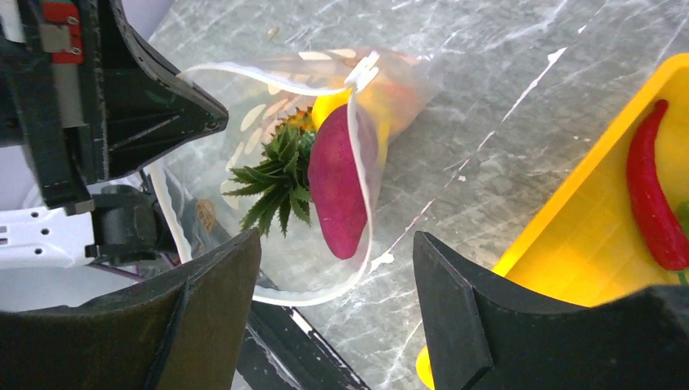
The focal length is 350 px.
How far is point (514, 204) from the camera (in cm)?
38.0
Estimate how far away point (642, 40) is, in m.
0.355
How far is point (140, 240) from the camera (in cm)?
38.4
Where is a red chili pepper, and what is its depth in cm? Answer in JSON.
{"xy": [654, 215], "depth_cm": 31.5}
